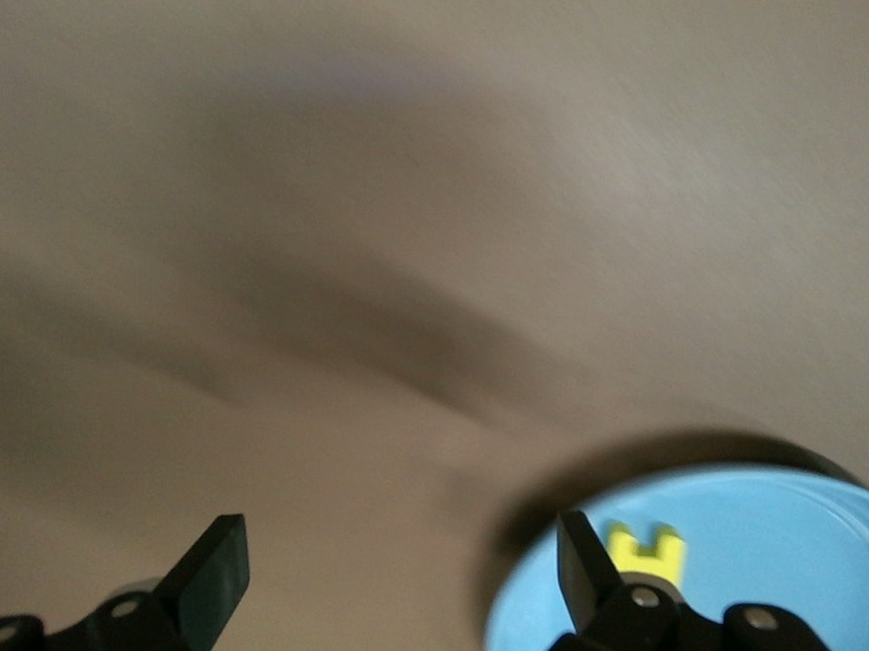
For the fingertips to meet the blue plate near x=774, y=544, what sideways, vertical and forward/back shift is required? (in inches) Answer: 6.2 in right, 1.6 in down, 2.2 in forward.
